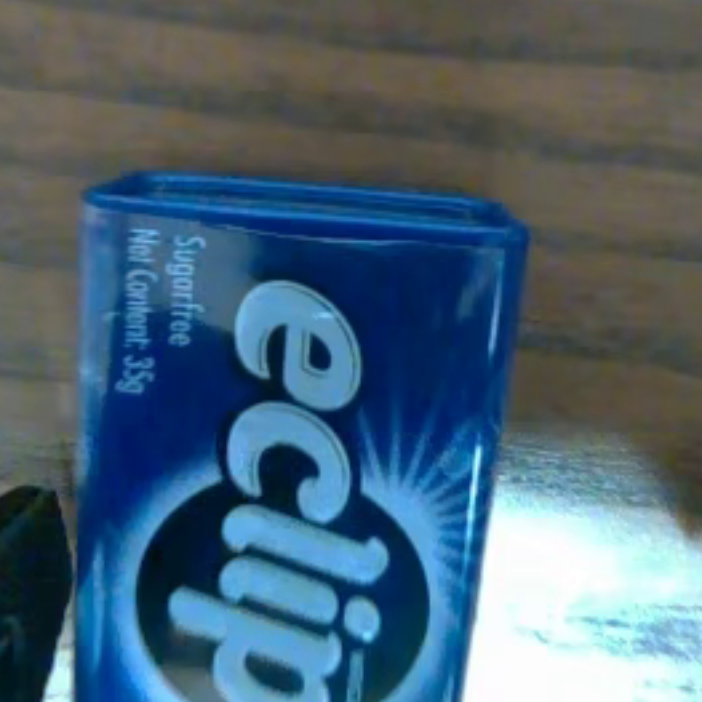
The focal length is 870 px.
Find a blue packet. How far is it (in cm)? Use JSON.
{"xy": [302, 308], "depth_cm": 7.2}
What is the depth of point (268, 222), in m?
0.072
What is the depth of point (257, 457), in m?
0.074
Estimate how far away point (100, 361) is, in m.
0.074
